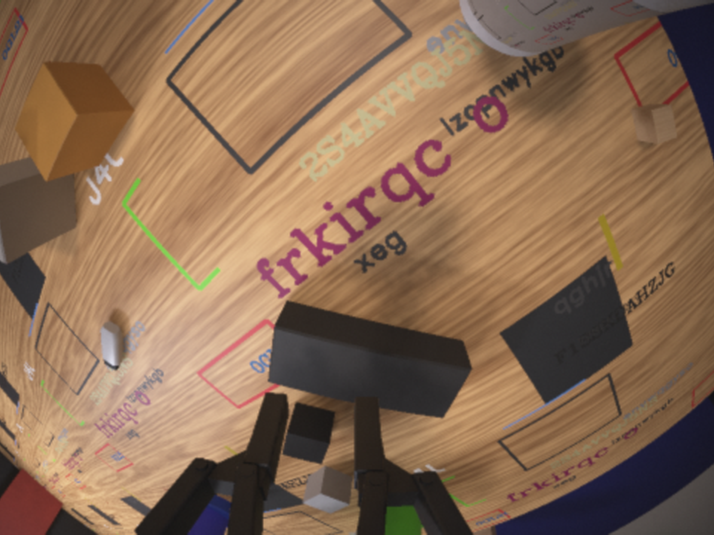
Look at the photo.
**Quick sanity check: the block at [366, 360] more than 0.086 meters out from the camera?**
yes

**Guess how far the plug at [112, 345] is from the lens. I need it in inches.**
9.3 inches

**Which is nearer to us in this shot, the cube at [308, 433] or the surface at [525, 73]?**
the surface at [525, 73]

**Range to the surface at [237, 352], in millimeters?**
240 millimeters

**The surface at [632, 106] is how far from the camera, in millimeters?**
146 millimeters

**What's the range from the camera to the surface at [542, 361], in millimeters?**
227 millimeters

